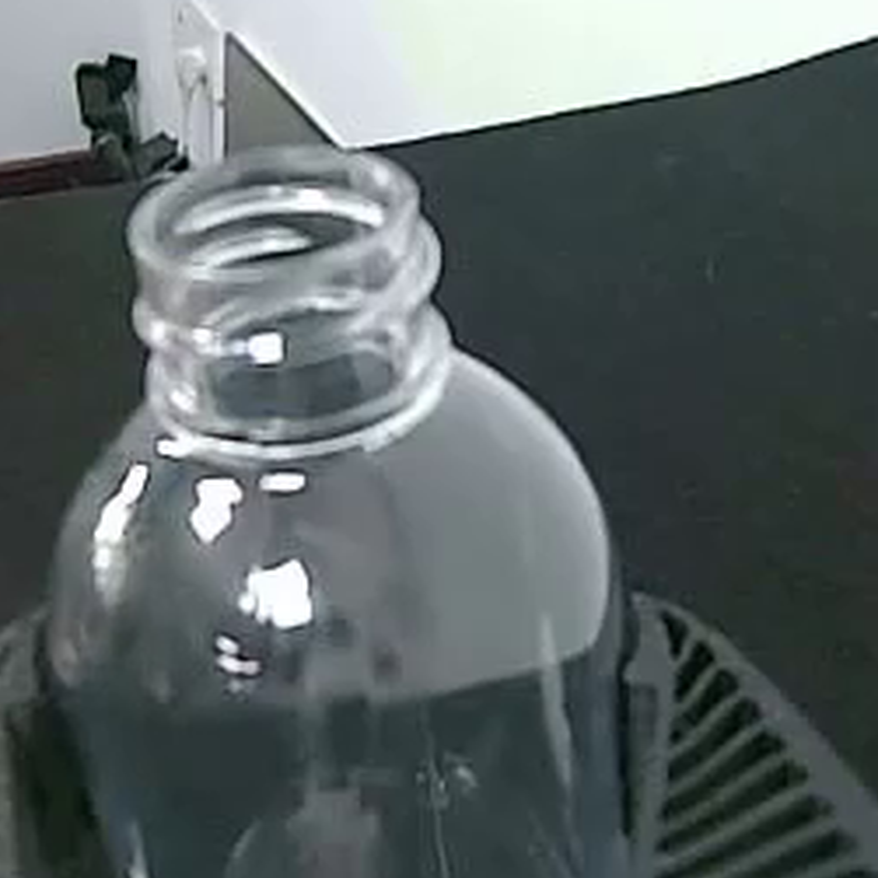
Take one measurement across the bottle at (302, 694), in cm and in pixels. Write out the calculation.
Physical size ~ 4.2 cm
Edge pixels: (54, 698), (618, 689)
Apparent size = sqrt((618 - 54)**2 + (698 - 689)**2) = 564 px
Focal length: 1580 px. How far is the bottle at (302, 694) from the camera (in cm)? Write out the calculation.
Distance = focal length * physical size / apparent size = 1580 * 4.2 / 564 = 11.8 cm
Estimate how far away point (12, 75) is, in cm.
161.2
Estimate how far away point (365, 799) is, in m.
0.113
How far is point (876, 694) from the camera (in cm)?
32.5
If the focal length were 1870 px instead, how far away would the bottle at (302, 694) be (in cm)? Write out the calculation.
Distance = focal length * physical size / apparent size = 1870 * 4.2 / 564 = 13.9 cm
